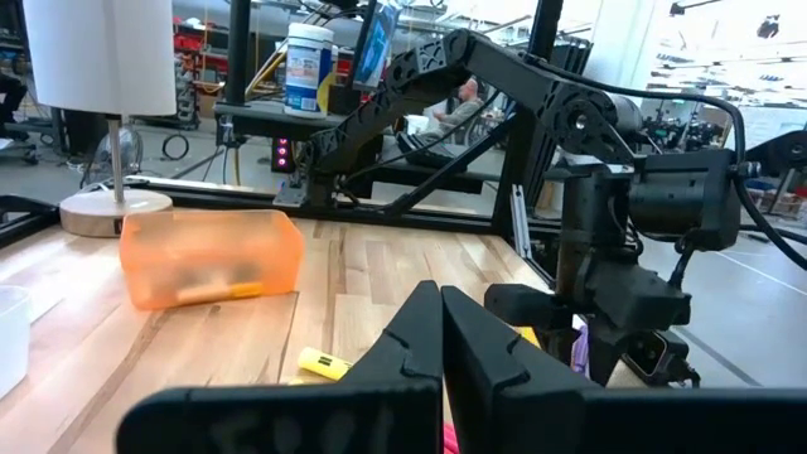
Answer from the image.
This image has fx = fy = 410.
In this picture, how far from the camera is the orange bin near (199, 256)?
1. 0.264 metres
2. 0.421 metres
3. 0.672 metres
2
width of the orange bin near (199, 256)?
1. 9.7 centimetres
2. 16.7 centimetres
1
